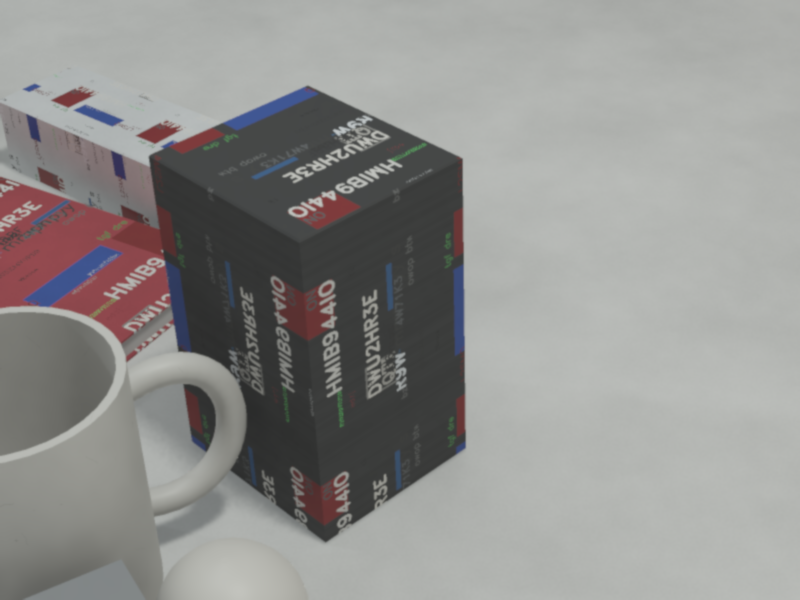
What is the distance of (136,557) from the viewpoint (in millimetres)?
450

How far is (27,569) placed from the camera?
0.421 metres

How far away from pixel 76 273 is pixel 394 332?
0.649 ft

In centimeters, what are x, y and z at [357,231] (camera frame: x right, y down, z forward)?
(-1.3, -2.1, 43.7)

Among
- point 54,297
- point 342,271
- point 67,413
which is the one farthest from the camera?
point 54,297

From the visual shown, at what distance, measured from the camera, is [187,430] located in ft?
1.779

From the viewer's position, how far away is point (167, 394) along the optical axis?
560mm

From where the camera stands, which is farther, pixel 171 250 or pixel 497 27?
pixel 497 27

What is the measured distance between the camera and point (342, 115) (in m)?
0.483

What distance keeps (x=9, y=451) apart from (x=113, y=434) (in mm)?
81

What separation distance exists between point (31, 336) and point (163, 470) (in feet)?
0.282

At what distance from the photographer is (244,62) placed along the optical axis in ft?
2.626

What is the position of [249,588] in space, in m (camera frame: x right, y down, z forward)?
(-0.043, 0.083, 0.415)

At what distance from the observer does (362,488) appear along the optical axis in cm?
49.2

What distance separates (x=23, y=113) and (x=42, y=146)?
0.017 m

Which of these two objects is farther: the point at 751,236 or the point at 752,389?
the point at 751,236

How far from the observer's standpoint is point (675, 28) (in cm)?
81.7
